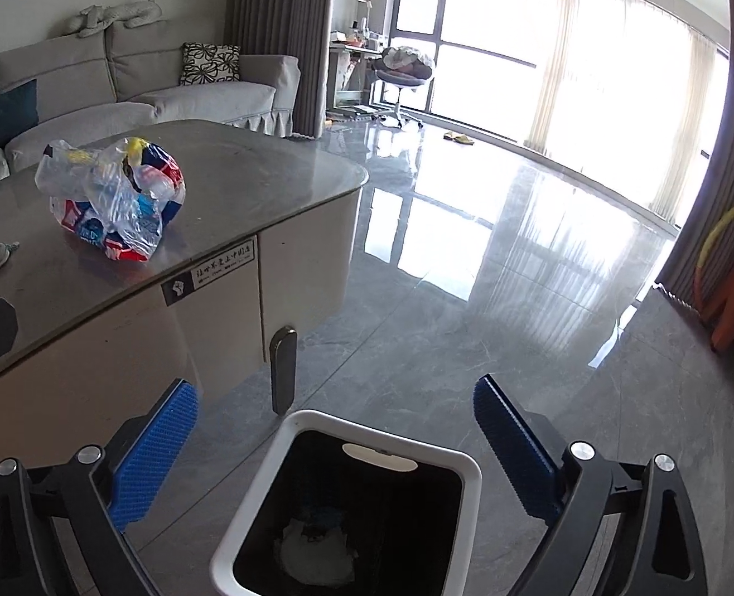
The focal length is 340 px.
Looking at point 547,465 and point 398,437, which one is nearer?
point 547,465

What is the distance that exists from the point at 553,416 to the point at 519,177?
7.152 feet

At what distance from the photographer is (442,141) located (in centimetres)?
281.7

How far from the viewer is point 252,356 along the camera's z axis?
1.535ft

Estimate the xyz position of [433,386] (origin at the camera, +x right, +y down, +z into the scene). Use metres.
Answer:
(0.150, 0.198, 0.743)

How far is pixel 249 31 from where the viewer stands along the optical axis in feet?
6.093

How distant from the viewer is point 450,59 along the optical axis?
3072 millimetres

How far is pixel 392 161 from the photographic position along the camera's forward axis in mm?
2065

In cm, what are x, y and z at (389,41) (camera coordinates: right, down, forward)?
(34.1, -299.8, 320.6)

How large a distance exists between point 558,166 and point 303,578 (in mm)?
3732

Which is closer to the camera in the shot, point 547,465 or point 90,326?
point 547,465

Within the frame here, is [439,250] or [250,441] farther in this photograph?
[439,250]

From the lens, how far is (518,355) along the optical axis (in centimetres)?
85.7

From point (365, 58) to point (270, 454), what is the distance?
3.673 metres

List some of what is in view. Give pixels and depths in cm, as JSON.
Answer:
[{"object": "office chair", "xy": [400, 75], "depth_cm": 277.1}, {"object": "black liner", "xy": [346, 528], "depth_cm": 44.6}]

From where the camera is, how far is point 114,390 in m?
0.271

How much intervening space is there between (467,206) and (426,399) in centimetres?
121.8

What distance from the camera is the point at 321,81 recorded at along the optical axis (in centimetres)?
191.3
